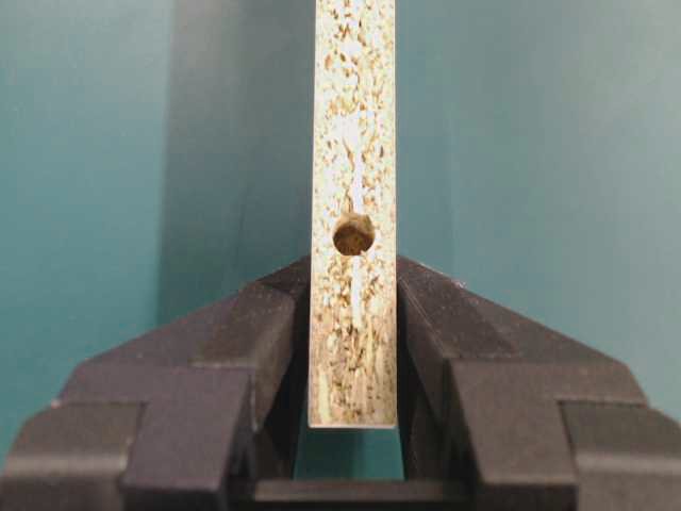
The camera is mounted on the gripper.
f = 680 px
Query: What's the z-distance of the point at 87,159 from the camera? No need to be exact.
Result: 173 mm
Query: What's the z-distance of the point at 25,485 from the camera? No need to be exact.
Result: 69 mm
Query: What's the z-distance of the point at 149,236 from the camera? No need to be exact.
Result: 170 mm
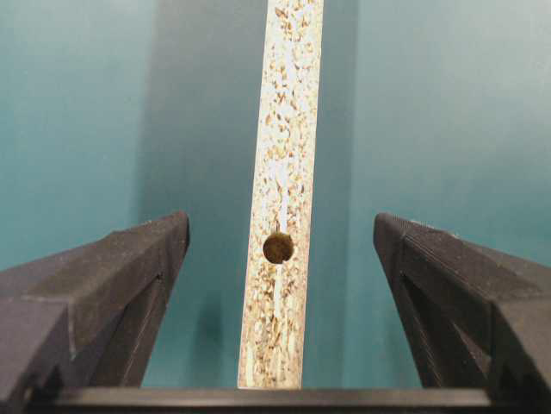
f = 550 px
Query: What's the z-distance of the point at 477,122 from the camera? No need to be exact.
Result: 195 mm
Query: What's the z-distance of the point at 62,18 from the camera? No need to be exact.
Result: 195 mm
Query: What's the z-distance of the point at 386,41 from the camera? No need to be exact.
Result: 199 mm
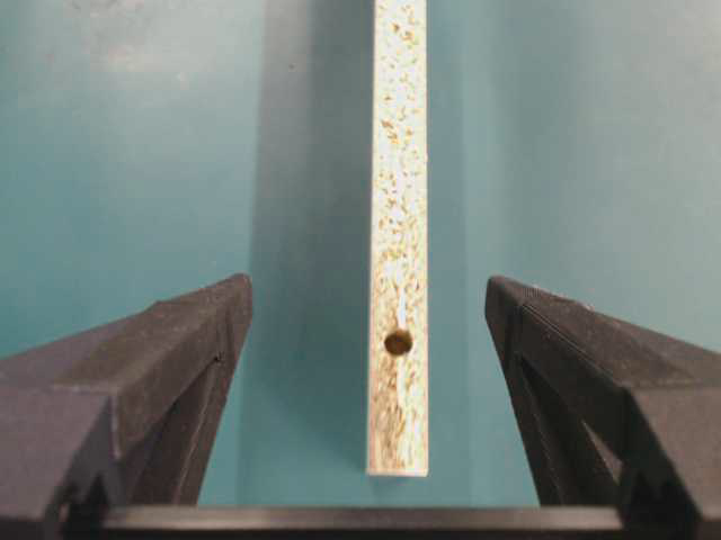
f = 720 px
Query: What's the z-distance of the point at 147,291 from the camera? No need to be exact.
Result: 243 mm
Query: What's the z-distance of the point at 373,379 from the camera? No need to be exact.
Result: 192 mm
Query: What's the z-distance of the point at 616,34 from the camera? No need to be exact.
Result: 270 mm
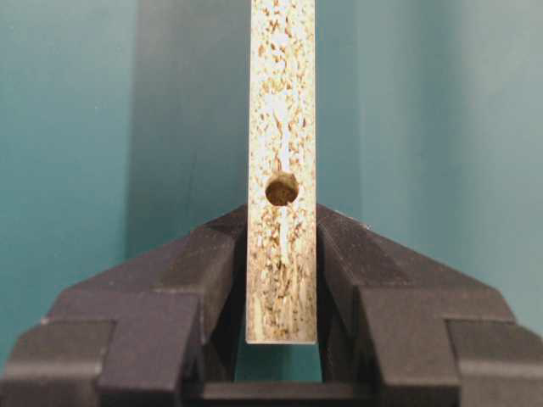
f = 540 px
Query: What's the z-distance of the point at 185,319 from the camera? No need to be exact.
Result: 81 mm
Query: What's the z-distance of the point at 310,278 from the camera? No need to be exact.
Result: 120 mm
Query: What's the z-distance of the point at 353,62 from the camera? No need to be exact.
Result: 175 mm
